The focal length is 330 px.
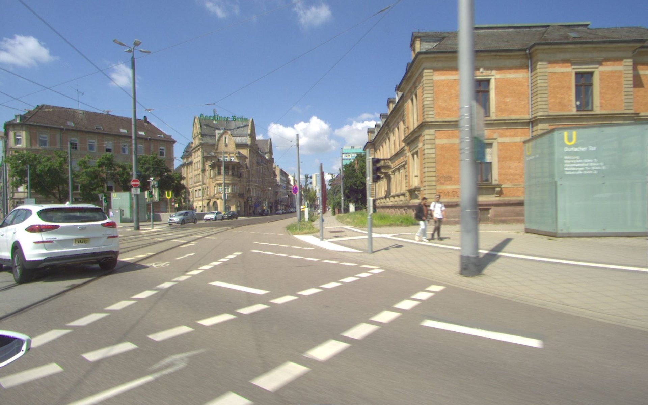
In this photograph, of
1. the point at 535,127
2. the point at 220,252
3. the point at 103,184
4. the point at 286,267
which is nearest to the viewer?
the point at 286,267

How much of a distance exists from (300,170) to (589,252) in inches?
841

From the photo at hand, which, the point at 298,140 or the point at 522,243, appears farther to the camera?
the point at 298,140

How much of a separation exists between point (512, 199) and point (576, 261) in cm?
1458

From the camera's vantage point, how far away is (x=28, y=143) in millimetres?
53381

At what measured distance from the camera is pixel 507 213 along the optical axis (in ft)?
71.1

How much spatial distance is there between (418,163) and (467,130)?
1757cm

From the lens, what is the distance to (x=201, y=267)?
8.59 m

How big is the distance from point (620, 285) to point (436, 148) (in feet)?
54.2

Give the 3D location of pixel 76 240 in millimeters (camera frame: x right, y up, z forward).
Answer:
(-5205, -635, 6950)

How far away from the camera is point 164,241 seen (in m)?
15.6

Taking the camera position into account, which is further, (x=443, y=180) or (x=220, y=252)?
(x=443, y=180)

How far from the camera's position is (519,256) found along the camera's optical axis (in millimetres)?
9441

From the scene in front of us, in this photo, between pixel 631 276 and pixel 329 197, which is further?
pixel 329 197

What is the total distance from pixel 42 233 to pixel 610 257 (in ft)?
44.1

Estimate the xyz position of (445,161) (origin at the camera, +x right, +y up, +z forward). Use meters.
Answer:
(7.97, 2.97, 21.80)

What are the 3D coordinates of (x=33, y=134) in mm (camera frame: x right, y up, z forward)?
(-47264, 11631, 53823)

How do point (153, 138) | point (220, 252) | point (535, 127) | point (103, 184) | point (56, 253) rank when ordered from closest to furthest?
point (56, 253)
point (220, 252)
point (535, 127)
point (103, 184)
point (153, 138)

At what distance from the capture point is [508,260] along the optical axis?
355 inches

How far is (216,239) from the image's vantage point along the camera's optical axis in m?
16.4

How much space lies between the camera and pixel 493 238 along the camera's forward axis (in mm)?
13641

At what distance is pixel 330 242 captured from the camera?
14.8 metres

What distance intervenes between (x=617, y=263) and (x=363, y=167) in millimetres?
57901
